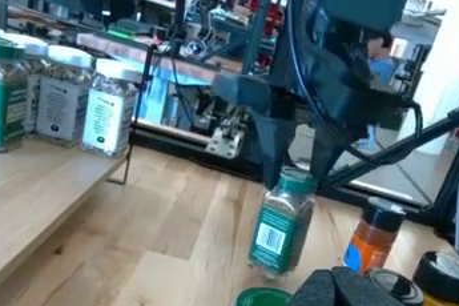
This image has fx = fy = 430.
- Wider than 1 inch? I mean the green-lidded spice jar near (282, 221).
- Yes.
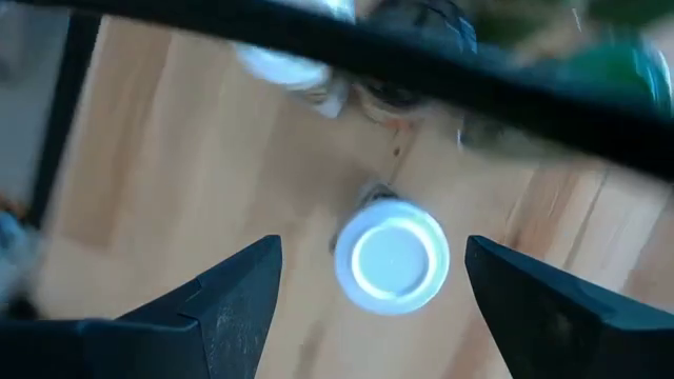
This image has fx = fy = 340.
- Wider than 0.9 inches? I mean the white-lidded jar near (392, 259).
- Yes.
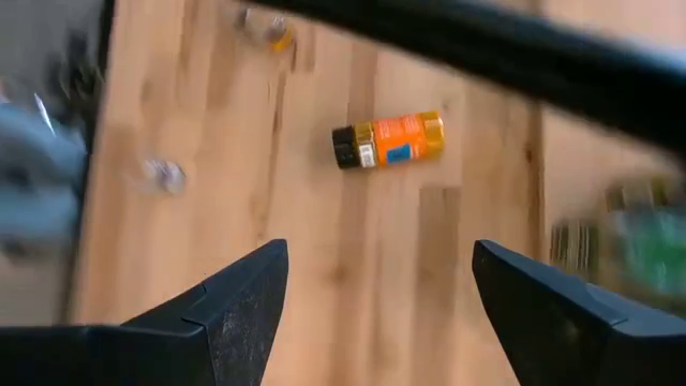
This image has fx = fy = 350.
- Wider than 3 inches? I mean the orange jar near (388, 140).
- No.
